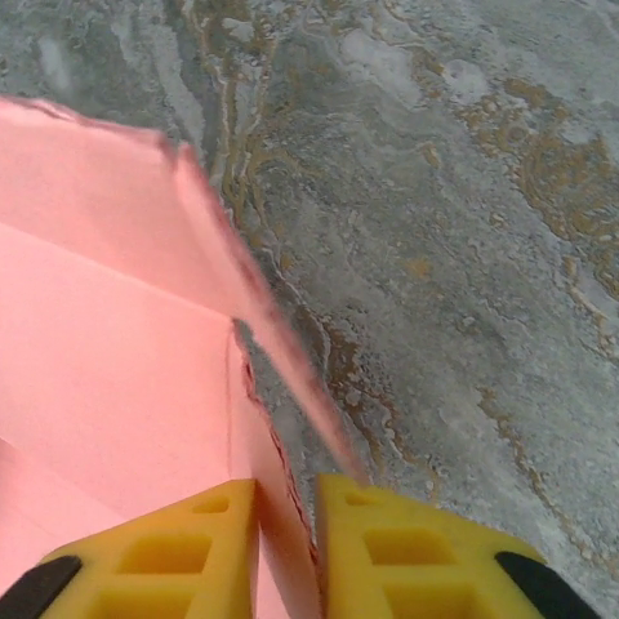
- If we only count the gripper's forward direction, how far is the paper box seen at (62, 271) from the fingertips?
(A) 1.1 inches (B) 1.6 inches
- A
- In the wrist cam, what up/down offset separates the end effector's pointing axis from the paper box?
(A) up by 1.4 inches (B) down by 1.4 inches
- A
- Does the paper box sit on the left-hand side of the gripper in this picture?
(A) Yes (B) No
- A
